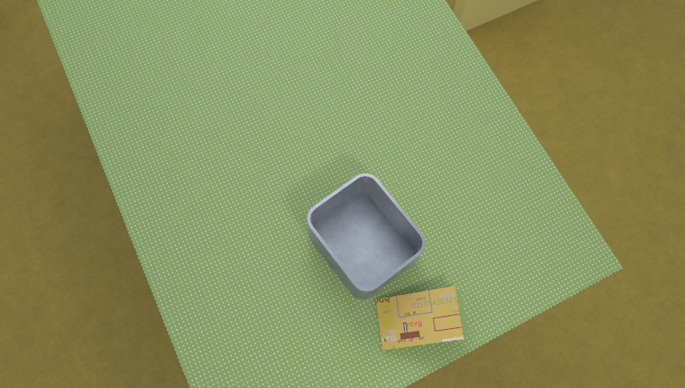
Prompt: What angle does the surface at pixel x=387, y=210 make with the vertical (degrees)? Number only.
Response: 1

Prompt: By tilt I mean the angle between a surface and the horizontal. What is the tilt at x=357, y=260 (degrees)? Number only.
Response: 0

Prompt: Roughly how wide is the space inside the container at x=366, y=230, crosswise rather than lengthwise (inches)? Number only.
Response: 6.1

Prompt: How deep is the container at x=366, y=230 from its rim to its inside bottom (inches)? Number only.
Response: 4.2

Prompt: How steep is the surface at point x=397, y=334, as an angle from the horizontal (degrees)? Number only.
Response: 25

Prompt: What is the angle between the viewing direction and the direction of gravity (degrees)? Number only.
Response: 19

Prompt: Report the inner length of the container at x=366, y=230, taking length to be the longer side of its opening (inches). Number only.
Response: 7.4

